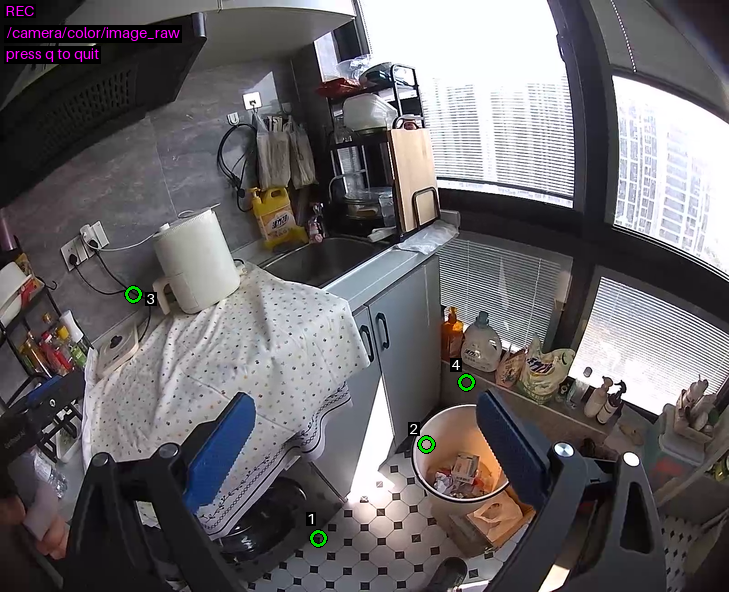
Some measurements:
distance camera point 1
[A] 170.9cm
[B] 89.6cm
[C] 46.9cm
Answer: [B] 89.6cm
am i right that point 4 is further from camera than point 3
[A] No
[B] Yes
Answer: [B] Yes
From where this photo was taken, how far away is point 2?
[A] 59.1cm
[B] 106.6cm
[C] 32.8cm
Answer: [A] 59.1cm
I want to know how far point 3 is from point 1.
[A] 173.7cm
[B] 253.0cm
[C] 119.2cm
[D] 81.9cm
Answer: [C] 119.2cm
